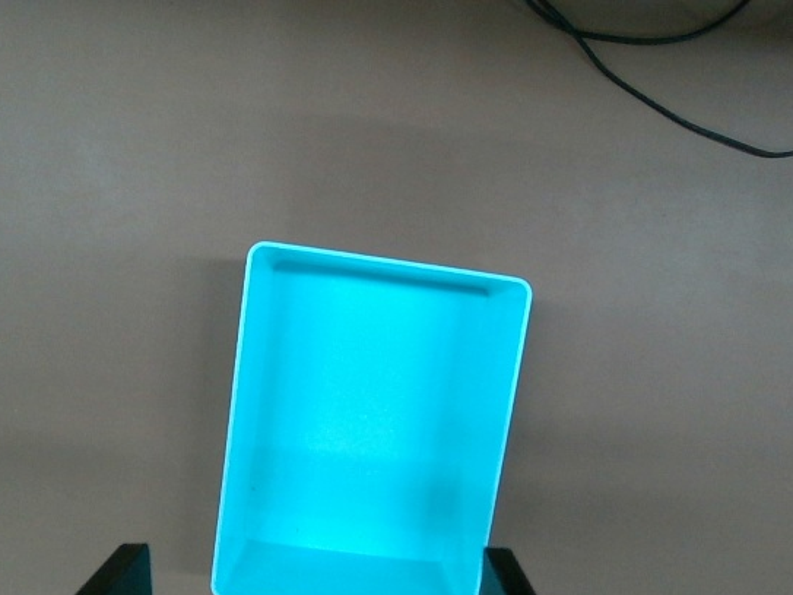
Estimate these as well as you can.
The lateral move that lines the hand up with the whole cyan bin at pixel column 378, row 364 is four centimetres right.
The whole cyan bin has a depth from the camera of fifty-eight centimetres.
